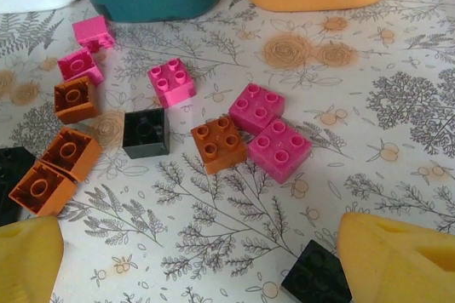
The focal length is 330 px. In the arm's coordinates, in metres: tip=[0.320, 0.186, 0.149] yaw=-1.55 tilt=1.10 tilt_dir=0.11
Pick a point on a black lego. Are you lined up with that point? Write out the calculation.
Black lego: pixel (316, 276)
Going straight down, the gripper lands at: (236, 297)
Gap right in the picture ~ 0.046 m
Gap up in the picture ~ 0.006 m
Picture right, in the arm's axes = (cos(yaw), sin(yaw)) = (cos(-1.55), sin(-1.55)) = (0.021, -1.000)
Picture up, in the arm's axes = (-sin(yaw), cos(yaw)) = (1.000, 0.021)
Move = gap right * picture right + gap up * picture up = 0.046 * (0.021, -1.000) + 0.006 * (1.000, 0.021) = (0.007, -0.046) m
New position = tip + move = (0.320, 0.186) + (0.007, -0.046) = (0.327, 0.140) m
Distance to move = sqrt(0.007**2 + (-0.046)**2) = 0.047 m
Lined up (within 0.02 m)? 0.047 >= 0.02, so no
